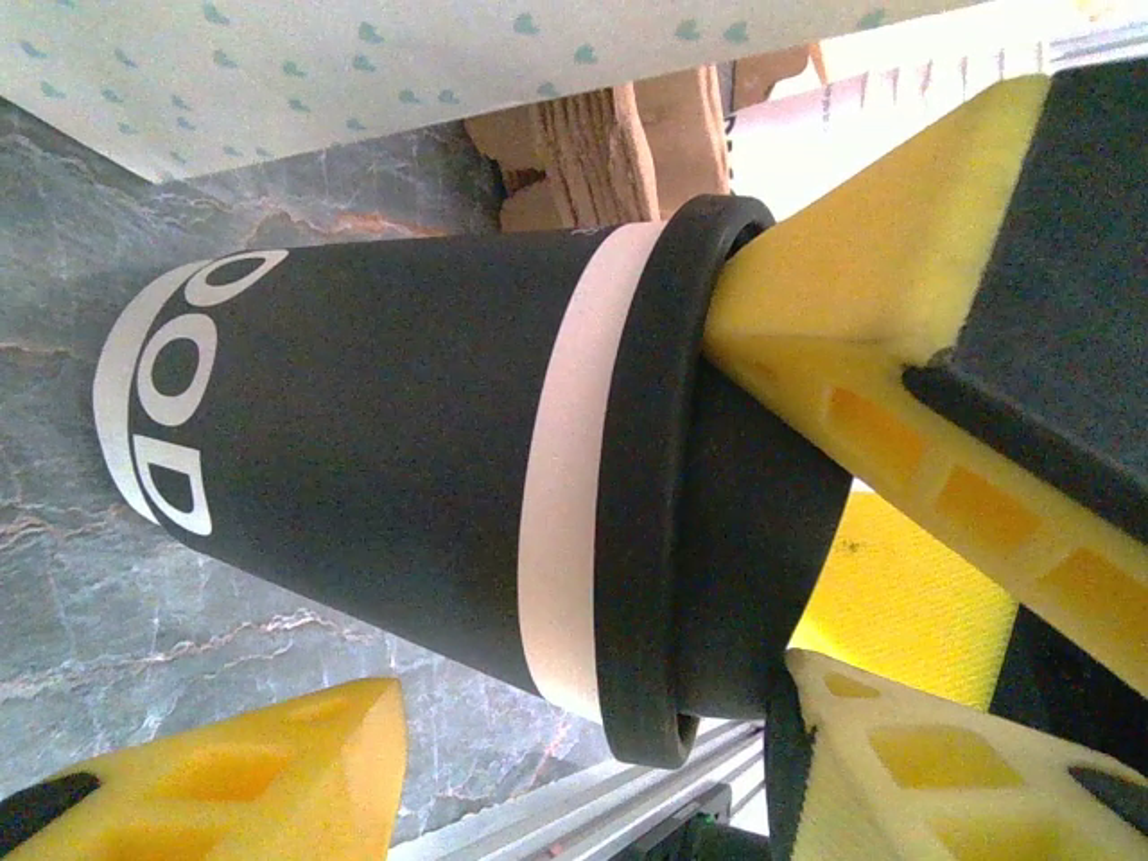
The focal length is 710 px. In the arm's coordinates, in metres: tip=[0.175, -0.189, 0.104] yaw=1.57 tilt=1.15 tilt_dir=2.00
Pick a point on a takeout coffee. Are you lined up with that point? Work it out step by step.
Takeout coffee: at (395, 451)
Spot straight below the gripper: (574, 693)
Offset right in the image ≈ -0.011 m
Offset up in the image ≈ 0.033 m
Image right, in the arm's axes = (cos(yaw), sin(yaw)) = (cos(1.57), sin(1.57)) = (0.001, 1.000)
Image up, in the arm's axes = (-sin(yaw), cos(yaw)) = (-1.000, 0.001)
Move = offset right × image right + offset up × image up = -0.011 × (0.001, 1.000) + 0.033 × (-1.000, 0.001) = (-0.033, -0.011) m
Goal = tip + move = (0.175, -0.189) + (-0.033, -0.011) = (0.142, -0.200) m
Distance to move = √((-0.033)² + (-0.011)²) = 0.035 m
Lined up (within 0.02 m)? 0.035 ≥ 0.02, so no
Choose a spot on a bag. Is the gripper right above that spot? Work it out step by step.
Bag: at (359, 72)
Spot straight below the gripper: (574, 693)
Offset right in the image ≈ -0.003 m
Offset up in the image ≈ 0.086 m
Image right, in the arm's axes = (cos(yaw), sin(yaw)) = (cos(1.57), sin(1.57)) = (0.001, 1.000)
Image up, in the arm's axes = (-sin(yaw), cos(yaw)) = (-1.000, 0.001)
Move = offset right × image right + offset up × image up = -0.003 × (0.001, 1.000) + 0.086 × (-1.000, 0.001) = (-0.086, -0.003) m
Goal = tip + move = (0.175, -0.189) + (-0.086, -0.003) = (0.089, -0.192) m
Distance to move = √((-0.086)² + (-0.003)²) = 0.086 m
Lined up (within 0.02 m)? 0.086 ≥ 0.02, so no
